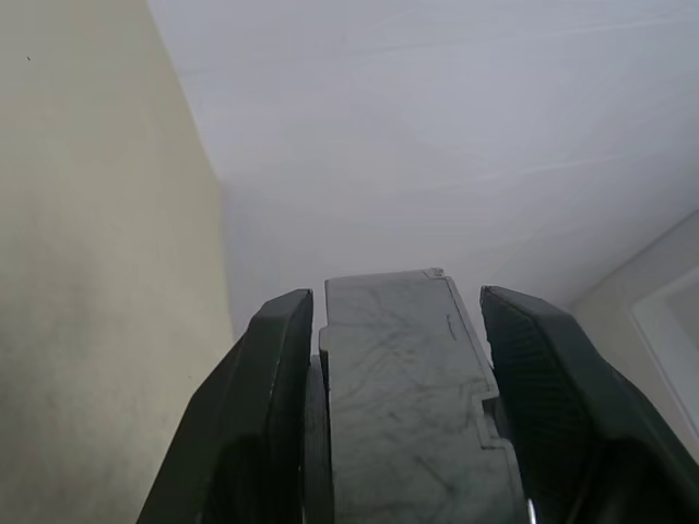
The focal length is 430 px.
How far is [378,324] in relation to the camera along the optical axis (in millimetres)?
89

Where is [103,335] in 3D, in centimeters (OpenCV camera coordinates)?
(-12.9, 3.8, 22.4)

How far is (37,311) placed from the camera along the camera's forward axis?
0.574 feet

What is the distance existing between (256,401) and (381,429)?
0.021 meters

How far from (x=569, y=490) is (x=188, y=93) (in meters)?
0.609

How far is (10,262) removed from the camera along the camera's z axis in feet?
0.541

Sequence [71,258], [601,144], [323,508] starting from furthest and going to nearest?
1. [601,144]
2. [71,258]
3. [323,508]

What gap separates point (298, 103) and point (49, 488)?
0.539 meters

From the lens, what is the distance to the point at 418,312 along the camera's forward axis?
9.2 centimetres

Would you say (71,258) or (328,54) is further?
(328,54)

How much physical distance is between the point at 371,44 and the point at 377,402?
558 millimetres

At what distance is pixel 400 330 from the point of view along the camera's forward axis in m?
0.088

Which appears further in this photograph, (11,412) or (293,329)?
(11,412)

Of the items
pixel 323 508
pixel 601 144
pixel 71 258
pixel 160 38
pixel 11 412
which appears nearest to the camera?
pixel 323 508

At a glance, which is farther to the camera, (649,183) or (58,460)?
(649,183)

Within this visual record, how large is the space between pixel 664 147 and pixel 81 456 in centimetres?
102.9

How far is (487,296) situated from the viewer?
0.096m

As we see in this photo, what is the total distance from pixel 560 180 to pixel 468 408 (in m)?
0.893

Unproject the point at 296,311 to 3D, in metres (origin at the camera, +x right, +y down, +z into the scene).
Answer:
(-0.010, 0.010, 0.085)

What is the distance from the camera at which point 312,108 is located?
613 millimetres

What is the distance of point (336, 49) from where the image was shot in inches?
21.28

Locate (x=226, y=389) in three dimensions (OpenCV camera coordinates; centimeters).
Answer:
(-1.8, 1.9, 6.5)

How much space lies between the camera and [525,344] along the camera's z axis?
0.077 metres
